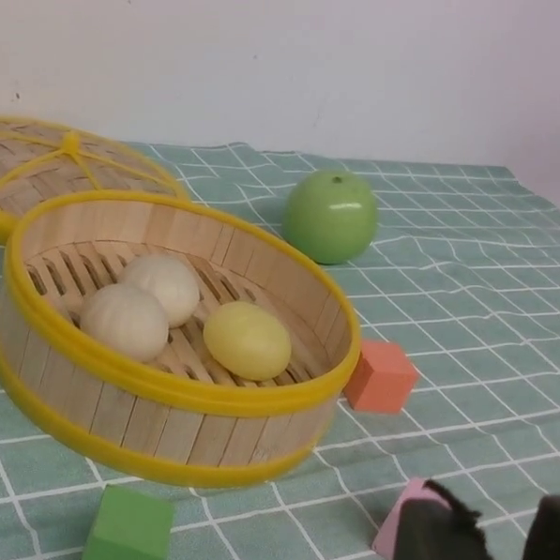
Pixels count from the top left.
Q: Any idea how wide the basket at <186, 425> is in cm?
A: My estimate is 19.5 centimetres.
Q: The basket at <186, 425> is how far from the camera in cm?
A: It's about 43.0 centimetres away.
